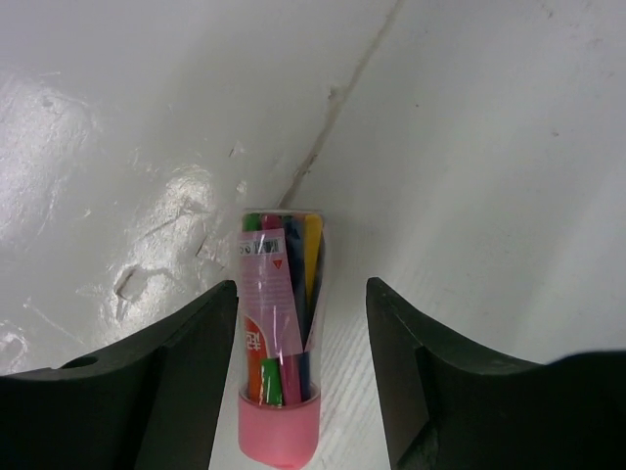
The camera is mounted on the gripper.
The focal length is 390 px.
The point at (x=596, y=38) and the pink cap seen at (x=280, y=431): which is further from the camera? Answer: point at (x=596, y=38)
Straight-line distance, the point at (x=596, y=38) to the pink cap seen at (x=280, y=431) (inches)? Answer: 10.6
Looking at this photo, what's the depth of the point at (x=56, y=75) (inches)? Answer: 8.4
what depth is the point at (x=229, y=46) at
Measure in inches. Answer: 8.4
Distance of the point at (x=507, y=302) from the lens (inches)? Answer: 8.7
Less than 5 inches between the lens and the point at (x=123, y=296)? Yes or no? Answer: no
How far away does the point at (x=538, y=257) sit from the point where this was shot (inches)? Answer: 8.7
